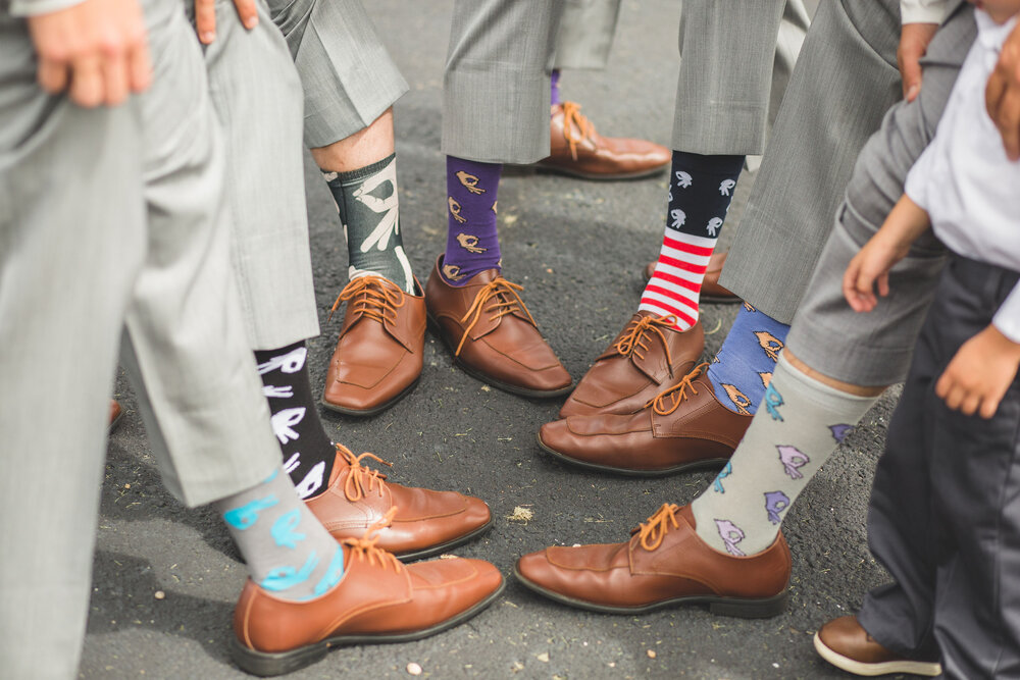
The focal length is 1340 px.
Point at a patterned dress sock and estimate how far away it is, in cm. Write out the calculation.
Location: (774, 461)
Edges: (713, 546), (829, 387)
Size in pixels = √((829 − 713)² + (546 − 387)²) = 197 px
Real size ≈ 20.4 cm
Distance = focal length × real size ÷ size in pixels = 1340 × 20.4 ÷ 197 = 138.8 cm
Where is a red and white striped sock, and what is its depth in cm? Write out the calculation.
Location: (678, 277)
Edges: (667, 315), (691, 234)
Size in pixels = √((691 − 667)² + (315 − 234)²) = 84 px
Real size ≈ 11.3 cm
Distance = focal length × real size ÷ size in pixels = 1340 × 11.3 ÷ 84 = 180.3 cm
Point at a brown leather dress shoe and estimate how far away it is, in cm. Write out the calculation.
Location: (661, 571)
Edges: (516, 569), (787, 575)
Size in pixels = √((787 − 516)² + (575 − 569)²) = 271 px
Real size ≈ 30.2 cm
Distance = focal length × real size ÷ size in pixels = 1340 × 30.2 ÷ 271 = 149.3 cm
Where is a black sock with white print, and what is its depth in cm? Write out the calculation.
Location: (296, 418)
Edges: (279, 349), (316, 493)
Size in pixels = √((316 − 279)² + (493 − 349)²) = 149 px
Real size ≈ 16.5 cm
Distance = focal length × real size ÷ size in pixels = 1340 × 16.5 ÷ 149 = 148.4 cm
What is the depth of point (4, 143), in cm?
111.0
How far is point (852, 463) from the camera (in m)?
1.760
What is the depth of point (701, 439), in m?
1.684
